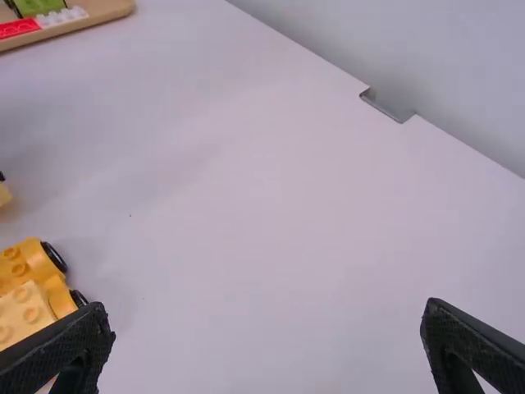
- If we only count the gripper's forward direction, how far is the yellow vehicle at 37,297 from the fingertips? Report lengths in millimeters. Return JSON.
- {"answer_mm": 76}
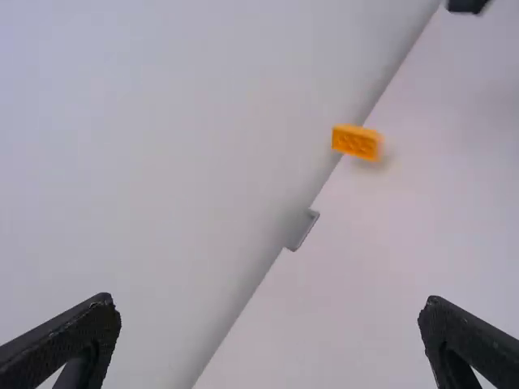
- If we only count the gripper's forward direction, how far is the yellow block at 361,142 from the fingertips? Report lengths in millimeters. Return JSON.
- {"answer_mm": 346}
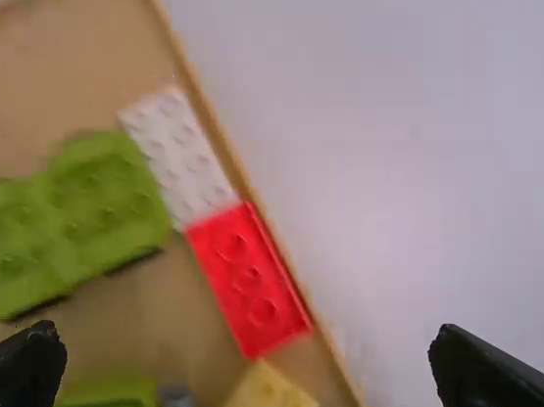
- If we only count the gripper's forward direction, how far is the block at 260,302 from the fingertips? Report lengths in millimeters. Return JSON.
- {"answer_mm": 65}
